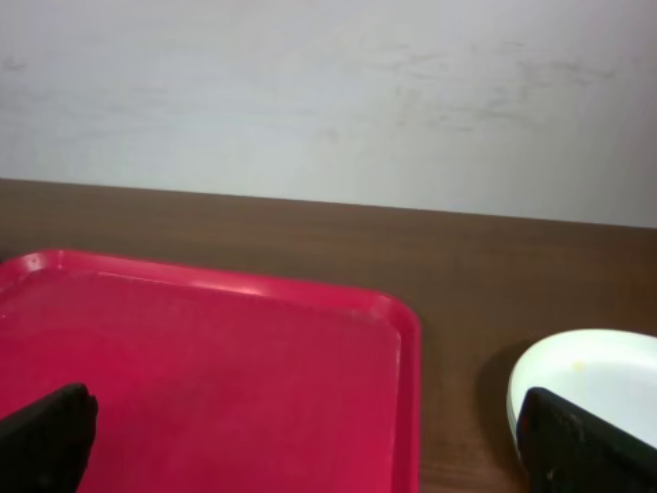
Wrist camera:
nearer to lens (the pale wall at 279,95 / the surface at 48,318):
the surface at 48,318
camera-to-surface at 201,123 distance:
61 cm
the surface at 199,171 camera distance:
64 cm
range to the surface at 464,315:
42 cm
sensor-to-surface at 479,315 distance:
42 cm
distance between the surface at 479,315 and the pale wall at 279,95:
37 cm
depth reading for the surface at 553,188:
59 cm
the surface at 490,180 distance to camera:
59 cm
